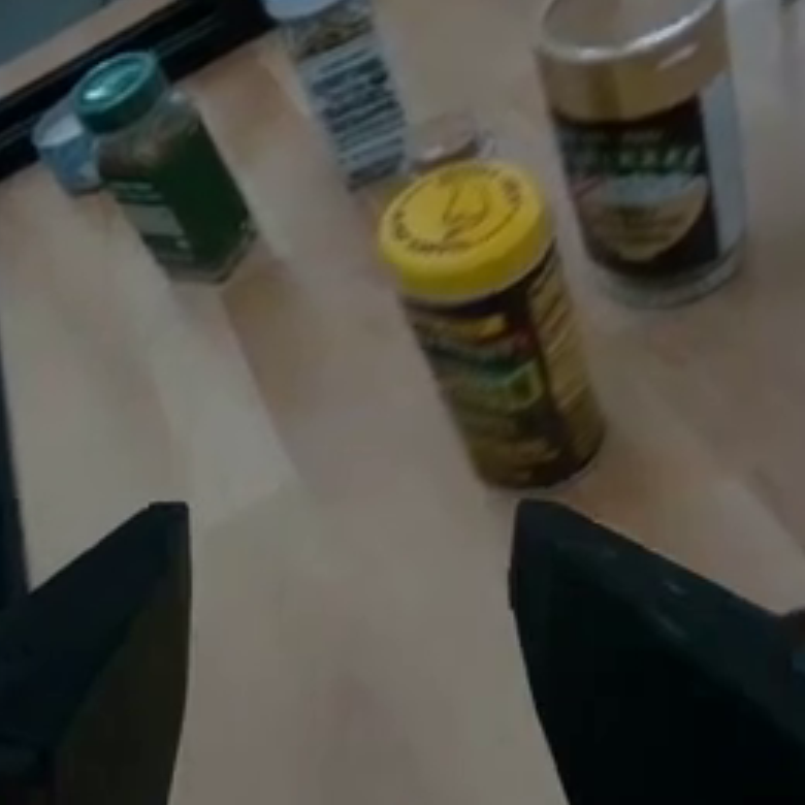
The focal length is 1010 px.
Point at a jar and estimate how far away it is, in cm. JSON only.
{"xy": [162, 165], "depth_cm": 45.3}
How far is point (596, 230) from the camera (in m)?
0.366
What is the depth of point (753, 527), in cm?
30.6
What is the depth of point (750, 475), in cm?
31.8
